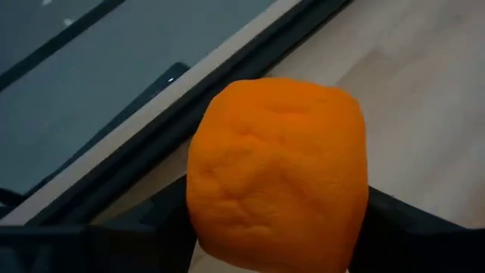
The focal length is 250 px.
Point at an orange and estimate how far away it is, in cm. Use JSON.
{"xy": [277, 174], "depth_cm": 7.1}
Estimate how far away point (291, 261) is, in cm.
7.2
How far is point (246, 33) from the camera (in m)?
0.179
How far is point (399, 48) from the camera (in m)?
0.193
